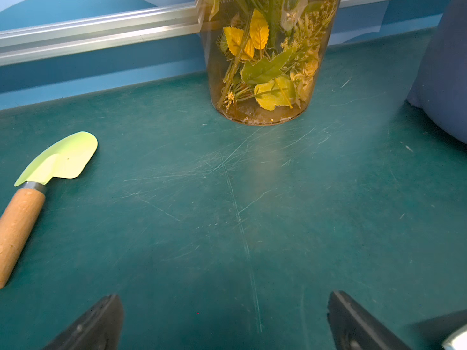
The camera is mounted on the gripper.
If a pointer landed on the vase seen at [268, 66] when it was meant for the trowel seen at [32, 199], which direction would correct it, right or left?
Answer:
Left
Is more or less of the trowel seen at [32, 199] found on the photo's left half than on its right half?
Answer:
More
